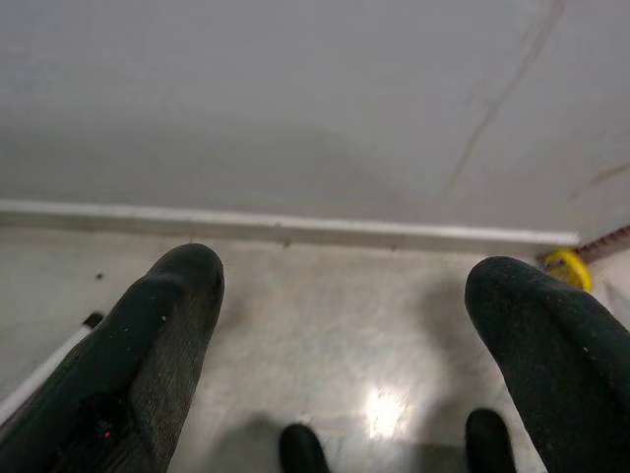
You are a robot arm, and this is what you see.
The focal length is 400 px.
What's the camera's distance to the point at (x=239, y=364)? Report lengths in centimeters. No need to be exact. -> The camera is 69 centimeters from the point at (x=239, y=364).
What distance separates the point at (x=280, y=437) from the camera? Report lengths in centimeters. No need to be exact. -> That's 65 centimeters.
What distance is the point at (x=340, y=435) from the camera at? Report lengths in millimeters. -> 658 millimeters or so.
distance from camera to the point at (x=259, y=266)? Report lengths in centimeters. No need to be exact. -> 74 centimeters.
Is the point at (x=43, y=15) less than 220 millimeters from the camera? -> No
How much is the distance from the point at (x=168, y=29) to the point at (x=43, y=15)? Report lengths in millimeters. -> approx 97 millimeters
